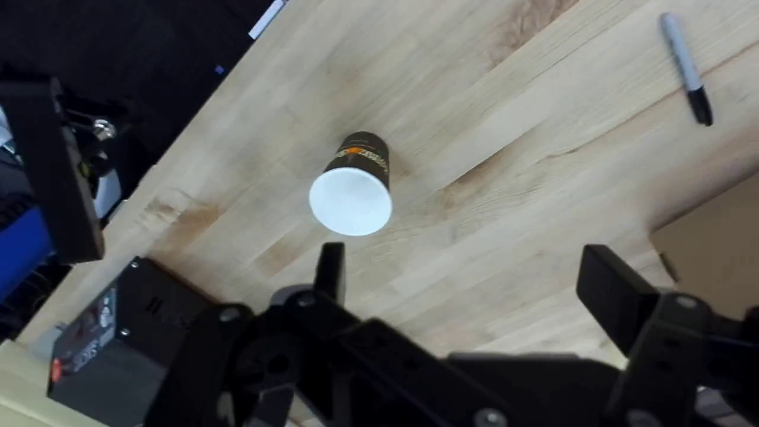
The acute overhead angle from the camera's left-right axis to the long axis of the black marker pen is 53 degrees.
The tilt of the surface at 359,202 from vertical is 88 degrees.
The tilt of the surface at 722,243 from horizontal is 82 degrees.
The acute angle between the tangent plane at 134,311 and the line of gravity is 2 degrees.
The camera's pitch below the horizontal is 52 degrees.
